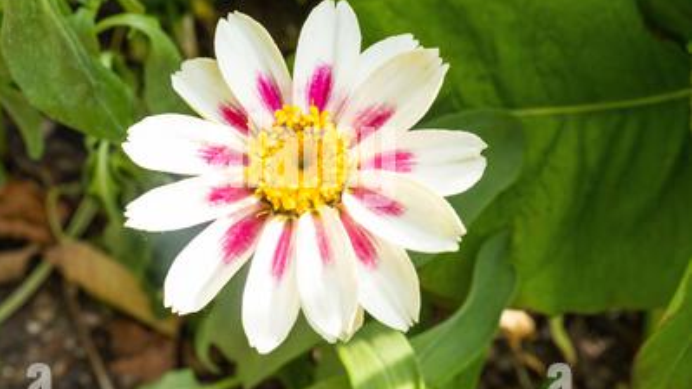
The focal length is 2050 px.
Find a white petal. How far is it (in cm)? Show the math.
Location: (429, 158)
Edges: (359, 151), (484, 164)
Size in pixels = sqrt((484 - 359)**2 + (164 - 151)**2) = 126 px
Actual size ~ 2.0 cm
Depth = focal length * actual size / size in pixels = 2050 * 2.0 / 126 = 32.5 cm
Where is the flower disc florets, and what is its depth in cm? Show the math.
Location: (299, 162)
Edges: (278, 212), (318, 110)
Size in pixels = sqrt((318 - 278)**2 + (212 - 110)**2) = 110 px
Actual size ~ 1.8 cm
Depth = focal length * actual size / size in pixels = 2050 * 1.8 / 110 = 33.5 cm
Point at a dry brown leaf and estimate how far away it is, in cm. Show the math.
Location: (108, 282)
Edges: (54, 247), (176, 332)
Size in pixels = sqrt((176 - 54)**2 + (332 - 247)**2) = 149 px
Actual size ~ 3.4 cm
Depth = focal length * actual size / size in pixels = 2050 * 3.4 / 149 = 46.8 cm
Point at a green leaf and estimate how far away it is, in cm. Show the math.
Location: (469, 318)
Edges: (429, 386), (507, 237)
Size in pixels = sqrt((507 - 429)**2 + (386 - 237)**2) = 168 px
Actual size ~ 3.2 cm
Depth = focal length * actual size / size in pixels = 2050 * 3.2 / 168 = 39.0 cm
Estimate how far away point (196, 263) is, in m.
0.325
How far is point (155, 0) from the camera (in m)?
0.460
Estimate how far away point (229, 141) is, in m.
0.335
